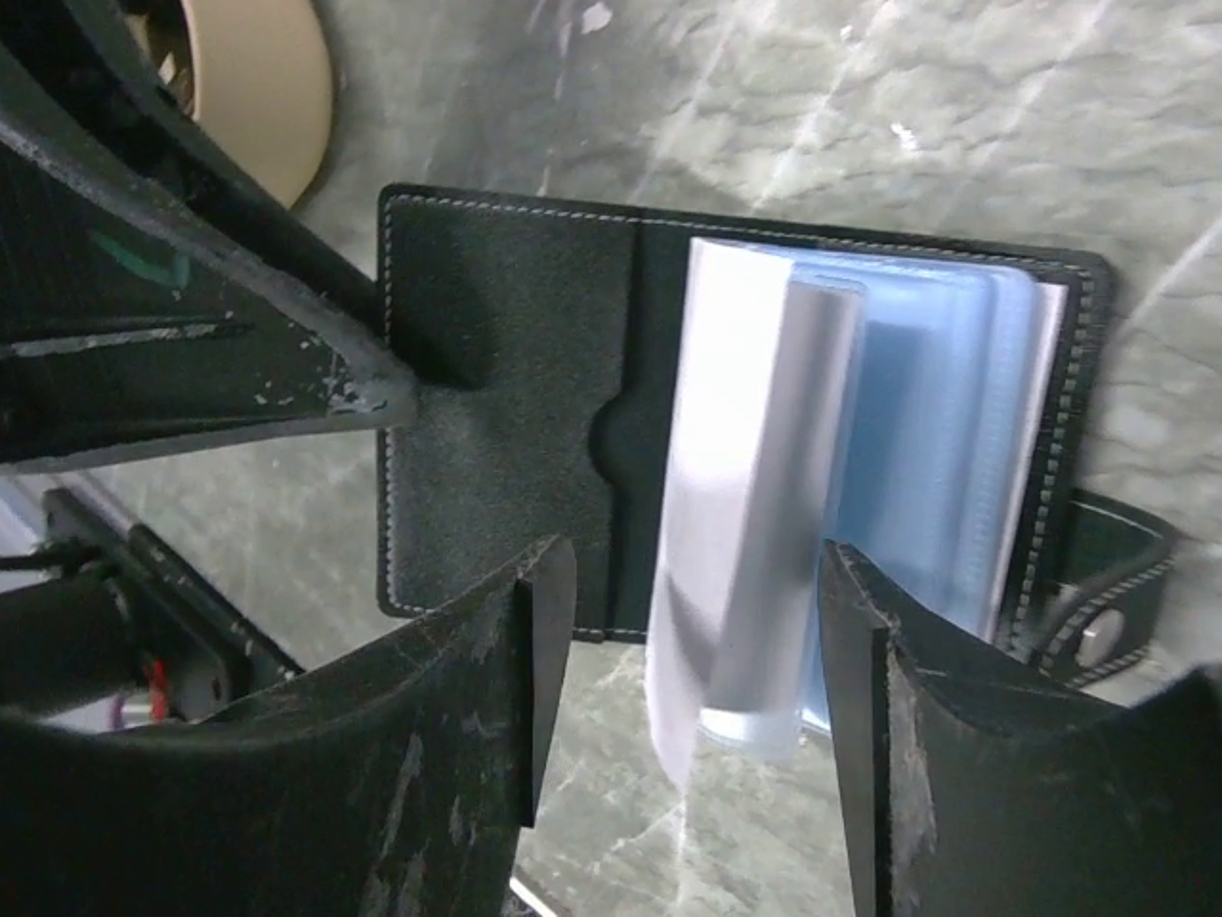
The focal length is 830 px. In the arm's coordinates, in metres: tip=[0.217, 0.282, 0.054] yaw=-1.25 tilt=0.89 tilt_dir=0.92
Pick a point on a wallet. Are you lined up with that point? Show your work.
Wallet: at (529, 281)
Where the gripper would land, going straight down: (702, 555)
Gap right in the picture ≈ -0.055 m
Gap up in the picture ≈ 0.051 m
Picture right, in the arm's axes = (cos(yaw), sin(yaw)) = (cos(-1.25), sin(-1.25)) = (0.315, -0.949)
Picture up, in the arm's axes = (-sin(yaw), cos(yaw)) = (0.949, 0.315)
Move = gap right × picture right + gap up × picture up = -0.055 × (0.315, -0.949) + 0.051 × (0.949, 0.315) = (0.031, 0.068) m
Goal = tip + move = (0.217, 0.282) + (0.031, 0.068) = (0.248, 0.350) m
Distance to move = √(0.031² + 0.068²) = 0.075 m
Lined up (within 0.02 m)? 0.075 ≥ 0.02, so no
